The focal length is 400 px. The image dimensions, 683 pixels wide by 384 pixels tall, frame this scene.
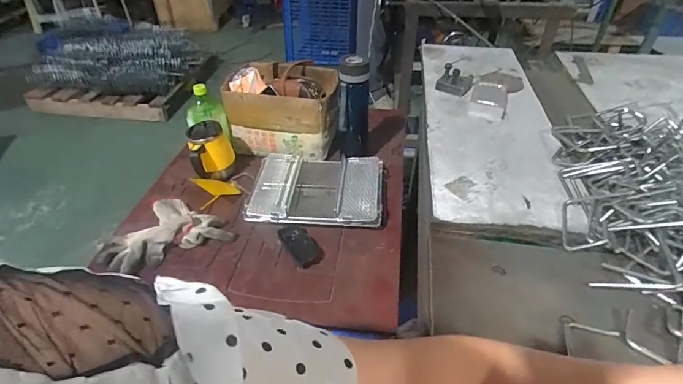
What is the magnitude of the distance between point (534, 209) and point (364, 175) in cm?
47.5

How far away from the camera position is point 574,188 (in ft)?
2.02

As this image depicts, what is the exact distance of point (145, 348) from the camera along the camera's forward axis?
0.735ft

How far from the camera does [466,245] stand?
0.52 metres

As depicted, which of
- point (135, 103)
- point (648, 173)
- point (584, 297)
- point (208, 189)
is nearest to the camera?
point (584, 297)

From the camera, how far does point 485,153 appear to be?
2.258 ft

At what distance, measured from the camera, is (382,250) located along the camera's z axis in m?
0.86

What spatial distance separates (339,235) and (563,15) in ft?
5.39

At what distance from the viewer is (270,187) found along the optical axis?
0.98 metres

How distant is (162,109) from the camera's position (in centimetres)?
260.2

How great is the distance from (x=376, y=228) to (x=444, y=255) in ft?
1.31

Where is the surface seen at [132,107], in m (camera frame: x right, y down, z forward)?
(-1.370, -0.555, 2.606)

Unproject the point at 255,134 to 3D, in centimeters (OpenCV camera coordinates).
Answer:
(-23.3, -15.6, 108.4)

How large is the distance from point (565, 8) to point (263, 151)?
157.3 centimetres

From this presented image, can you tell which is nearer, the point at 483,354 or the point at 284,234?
the point at 483,354

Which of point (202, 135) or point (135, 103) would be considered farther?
point (135, 103)

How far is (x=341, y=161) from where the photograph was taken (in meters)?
1.05

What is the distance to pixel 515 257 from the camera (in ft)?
1.64

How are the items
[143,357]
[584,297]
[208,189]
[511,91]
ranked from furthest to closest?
[208,189] → [511,91] → [584,297] → [143,357]

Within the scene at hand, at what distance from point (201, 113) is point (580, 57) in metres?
1.02

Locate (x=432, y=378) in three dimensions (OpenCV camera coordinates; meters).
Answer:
(0.069, 0.142, 0.303)

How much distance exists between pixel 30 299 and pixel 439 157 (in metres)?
0.58

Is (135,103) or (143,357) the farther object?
(135,103)
